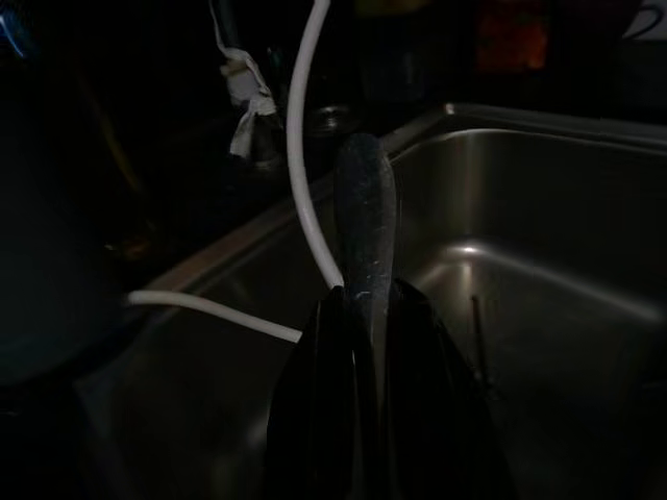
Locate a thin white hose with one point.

x=296, y=146

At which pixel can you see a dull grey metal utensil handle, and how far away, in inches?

x=367, y=208, 4 in

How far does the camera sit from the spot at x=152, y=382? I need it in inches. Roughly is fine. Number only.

13

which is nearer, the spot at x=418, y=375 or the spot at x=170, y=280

spot at x=418, y=375

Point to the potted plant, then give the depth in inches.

potted plant not visible

